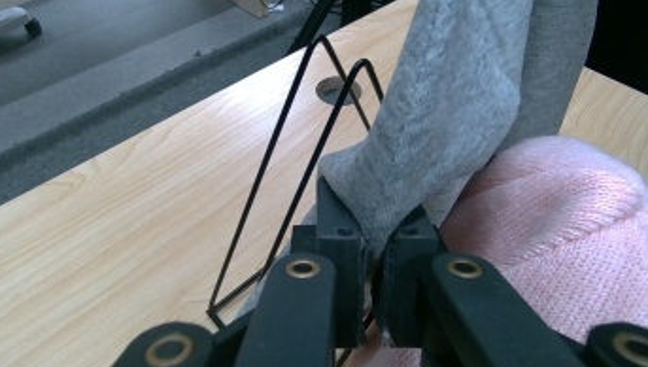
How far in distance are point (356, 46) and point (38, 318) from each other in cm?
41.1

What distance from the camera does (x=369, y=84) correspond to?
450 millimetres

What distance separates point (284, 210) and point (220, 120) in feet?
0.423

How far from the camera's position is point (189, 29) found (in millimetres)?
1543

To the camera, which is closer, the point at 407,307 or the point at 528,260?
the point at 407,307

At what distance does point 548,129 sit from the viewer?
0.548 ft

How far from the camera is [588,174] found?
115 millimetres

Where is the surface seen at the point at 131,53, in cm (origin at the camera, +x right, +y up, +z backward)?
(-68.4, 45.9, -143.3)

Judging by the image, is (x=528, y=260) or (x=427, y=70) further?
(x=528, y=260)

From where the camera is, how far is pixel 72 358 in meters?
0.262

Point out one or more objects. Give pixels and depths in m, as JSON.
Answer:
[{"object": "pink beanie", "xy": [569, 216], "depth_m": 0.110}]

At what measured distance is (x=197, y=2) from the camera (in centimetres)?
166.2

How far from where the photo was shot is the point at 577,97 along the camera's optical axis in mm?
449

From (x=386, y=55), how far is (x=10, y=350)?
0.441 metres

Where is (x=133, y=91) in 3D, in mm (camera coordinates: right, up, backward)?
(-617, 296, -1308)

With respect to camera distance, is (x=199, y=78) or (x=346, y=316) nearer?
(x=346, y=316)

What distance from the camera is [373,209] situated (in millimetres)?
88

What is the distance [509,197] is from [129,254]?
284 mm
